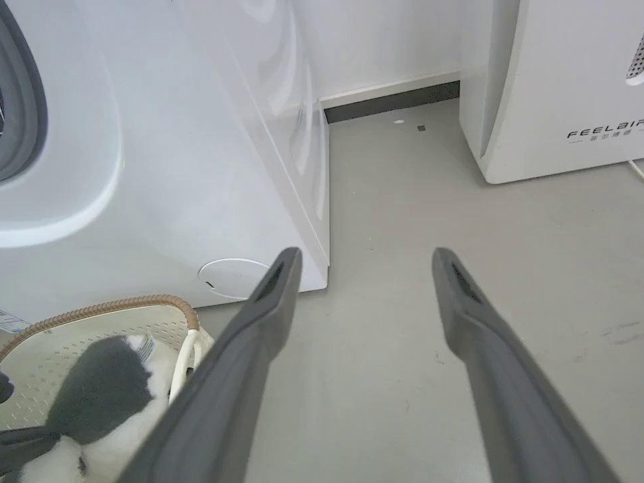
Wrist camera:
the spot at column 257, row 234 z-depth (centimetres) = 42.0
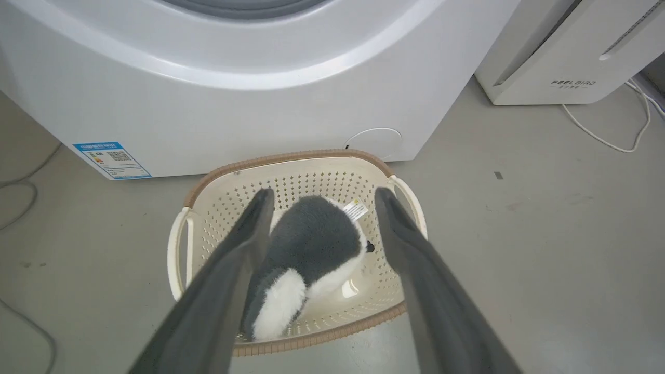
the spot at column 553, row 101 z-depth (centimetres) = 71.9
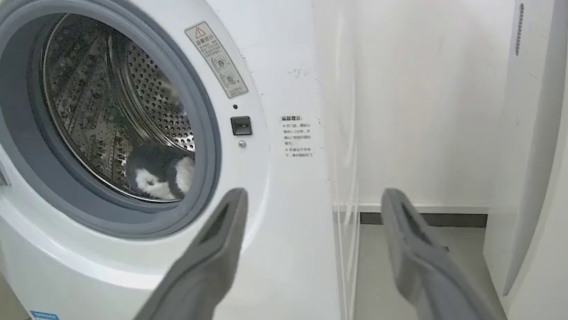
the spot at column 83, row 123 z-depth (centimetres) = 61.0
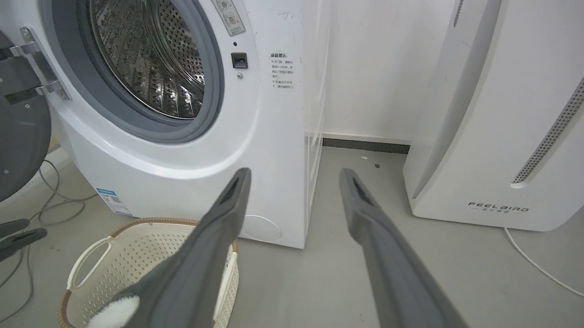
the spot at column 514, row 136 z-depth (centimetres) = 44.3
